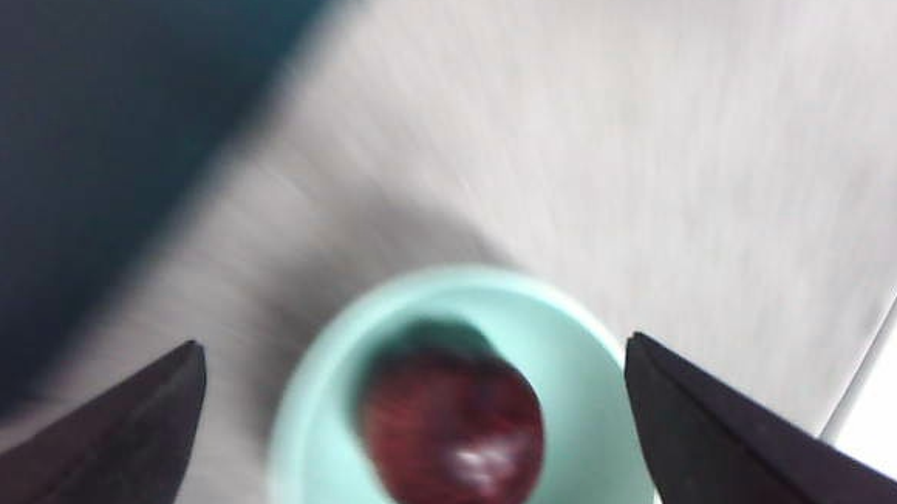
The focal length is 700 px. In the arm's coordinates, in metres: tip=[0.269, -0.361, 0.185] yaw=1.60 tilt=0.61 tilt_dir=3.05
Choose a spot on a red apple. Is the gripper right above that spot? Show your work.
Red apple: pixel (453, 425)
Where the gripper would land: (395, 361)
Error right in the image ~ 0.016 m
Error up in the image ~ -0.019 m
Image right, in the arm's axes = (cos(yaw), sin(yaw)) = (cos(1.60), sin(1.60)) = (-0.029, 1.000)
Image up, in the arm's axes = (-sin(yaw), cos(yaw)) = (-1.000, -0.029)
Move = error right * image right + error up * image up = 0.016 * (-0.029, 1.000) + (-0.019) * (-1.000, -0.029) = (0.019, 0.017) m
Target = tip + move = (0.269, -0.361) + (0.019, 0.017) = (0.288, -0.344) m
Distance to move = sqrt(0.019**2 + 0.017**2) = 0.025 m
Lined up (within 0.02 m)? 0.025 >= 0.02, so no
